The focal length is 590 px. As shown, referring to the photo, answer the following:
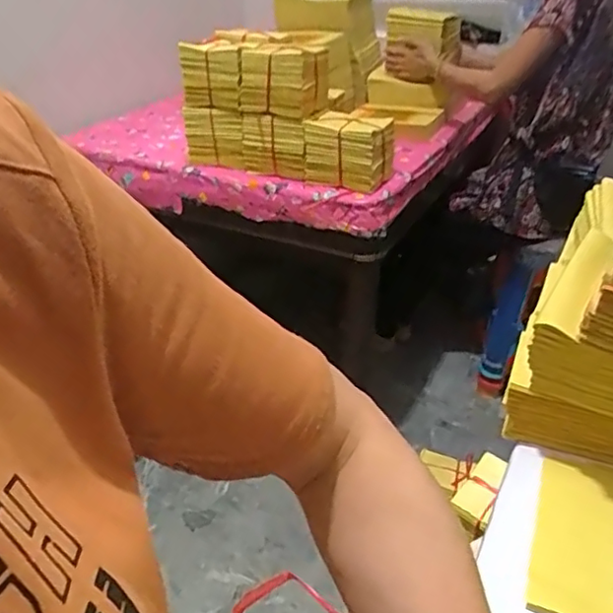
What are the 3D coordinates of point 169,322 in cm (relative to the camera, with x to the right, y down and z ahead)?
(-5.1, 0.6, 22.0)

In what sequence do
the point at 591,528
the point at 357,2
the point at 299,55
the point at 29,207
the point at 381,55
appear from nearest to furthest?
the point at 29,207 → the point at 591,528 → the point at 299,55 → the point at 357,2 → the point at 381,55

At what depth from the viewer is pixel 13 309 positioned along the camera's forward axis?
0.171 m

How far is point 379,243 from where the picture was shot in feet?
4.383

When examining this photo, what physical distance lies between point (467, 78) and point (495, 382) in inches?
37.66

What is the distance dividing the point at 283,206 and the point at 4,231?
1261 millimetres

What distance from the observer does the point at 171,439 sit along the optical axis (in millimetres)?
256

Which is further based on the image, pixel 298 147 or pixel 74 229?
pixel 298 147

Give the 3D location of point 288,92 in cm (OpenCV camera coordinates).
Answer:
(-4.1, -47.3, 131.1)

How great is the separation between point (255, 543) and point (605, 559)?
1.242 m

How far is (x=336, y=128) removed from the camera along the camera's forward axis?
1305 mm

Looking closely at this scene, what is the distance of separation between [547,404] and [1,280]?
0.502m

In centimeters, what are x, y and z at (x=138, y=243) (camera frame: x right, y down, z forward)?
(-6.0, -2.2, 20.9)

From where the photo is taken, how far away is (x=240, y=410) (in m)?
0.252

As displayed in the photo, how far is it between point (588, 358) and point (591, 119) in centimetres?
128.6

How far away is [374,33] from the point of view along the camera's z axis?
1.731m

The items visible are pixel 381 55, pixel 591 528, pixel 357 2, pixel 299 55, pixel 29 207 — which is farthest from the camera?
pixel 381 55

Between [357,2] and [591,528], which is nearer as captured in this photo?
[591,528]

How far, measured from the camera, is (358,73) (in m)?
1.768

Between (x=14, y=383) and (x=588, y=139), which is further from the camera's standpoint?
(x=588, y=139)

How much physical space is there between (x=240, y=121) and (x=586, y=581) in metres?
1.198

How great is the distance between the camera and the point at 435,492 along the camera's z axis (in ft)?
0.953

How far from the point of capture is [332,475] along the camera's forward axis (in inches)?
11.04
